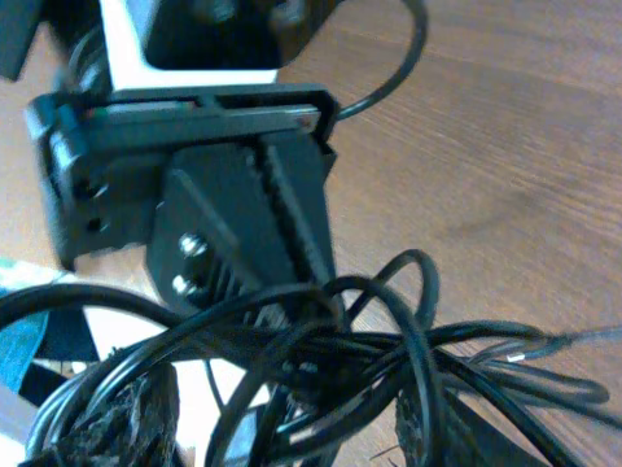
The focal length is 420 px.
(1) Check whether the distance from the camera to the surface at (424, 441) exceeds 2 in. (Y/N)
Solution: Y
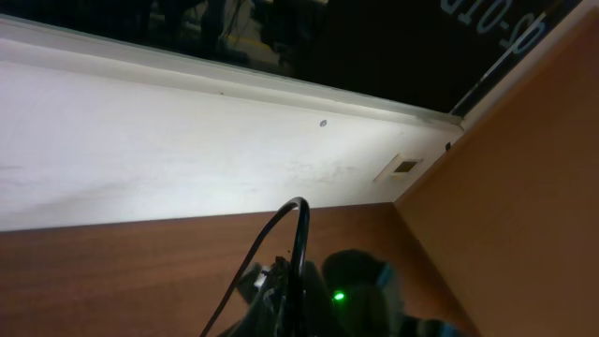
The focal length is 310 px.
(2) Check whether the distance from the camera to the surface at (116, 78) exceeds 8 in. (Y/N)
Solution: Y
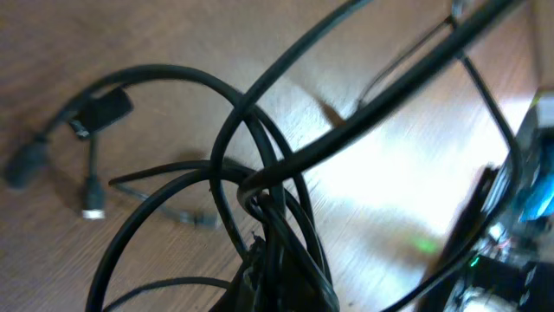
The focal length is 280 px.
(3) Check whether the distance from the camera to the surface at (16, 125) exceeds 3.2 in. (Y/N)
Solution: Y
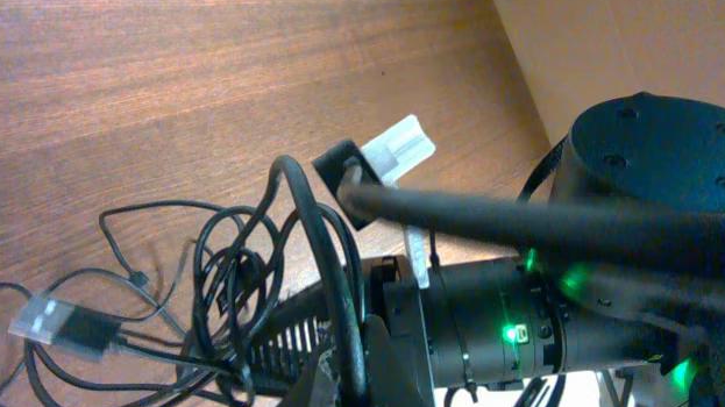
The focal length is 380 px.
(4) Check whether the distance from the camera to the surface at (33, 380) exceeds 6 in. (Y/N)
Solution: Y
